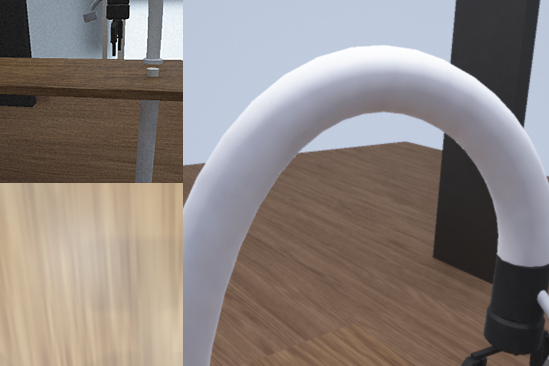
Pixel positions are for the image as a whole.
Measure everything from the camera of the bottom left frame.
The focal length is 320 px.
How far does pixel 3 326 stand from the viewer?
18.9cm

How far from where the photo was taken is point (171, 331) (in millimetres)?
204

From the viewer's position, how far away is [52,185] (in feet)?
0.57

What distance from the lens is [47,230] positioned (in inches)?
7.04

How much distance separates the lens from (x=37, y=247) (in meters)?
0.18

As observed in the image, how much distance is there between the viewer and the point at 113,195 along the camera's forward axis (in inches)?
7.06

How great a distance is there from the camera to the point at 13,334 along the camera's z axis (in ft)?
0.63

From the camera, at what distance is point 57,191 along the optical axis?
175 mm
